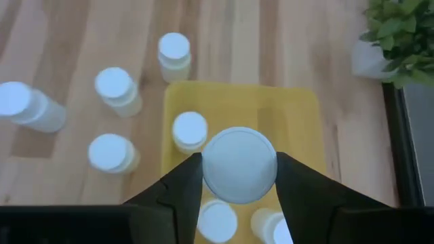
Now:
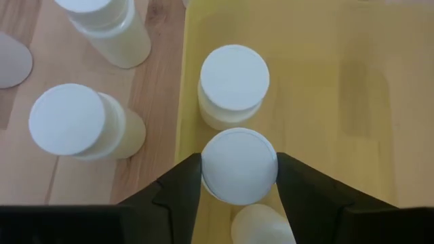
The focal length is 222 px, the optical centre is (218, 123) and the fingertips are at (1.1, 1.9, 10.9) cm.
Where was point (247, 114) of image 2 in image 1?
[198, 145]
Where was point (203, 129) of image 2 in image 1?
[176, 155]
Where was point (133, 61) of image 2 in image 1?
[132, 113]
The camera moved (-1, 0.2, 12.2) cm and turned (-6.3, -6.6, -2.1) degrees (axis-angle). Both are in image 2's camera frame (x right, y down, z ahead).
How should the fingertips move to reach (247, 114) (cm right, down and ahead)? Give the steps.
In image 1: (198, 145)
Lens distortion: small, but the shift is too small to rely on once the turn is undone
Depth ≈ 12.0 cm
Right of the camera = (x − centre x) × depth / focal length = (247 − 218) × 12.0 / 222 = 1.6 cm
Down from the camera = (y − centre y) × depth / focal length = (114 − 123) × 12.0 / 222 = -0.5 cm
From the fingertips = (right, down, depth) − fingertips = (1.6, -0.5, 12.0) − (1.1, 1.9, 10.9) = (0.5, -2.4, 1.1) cm
Would the fingertips close on that exact spot? no
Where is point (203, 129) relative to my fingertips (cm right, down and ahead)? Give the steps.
In image 1: (176, 155)
Lens distortion: small
Corrected for the turn = (176, 155) rotated by (6.3, 6.6, 2.1) degrees = (202, 129)
Disparity in x = 202 − 203 = -1 px, too small to triangulate
Depth ≈ 17.8 cm
Right of the camera = (x − centre x) × depth / focal length = (203 − 218) × 17.8 / 222 = -1.2 cm
Down from the camera = (y − centre y) × depth / focal length = (129 − 123) × 17.8 / 222 = 0.5 cm
From the fingertips = (right, down, depth) − fingertips = (-1.2, 0.5, 17.8) − (1.1, 1.9, 10.9) = (-2.3, -1.4, 6.9) cm
Would the fingertips close on that exact spot? no
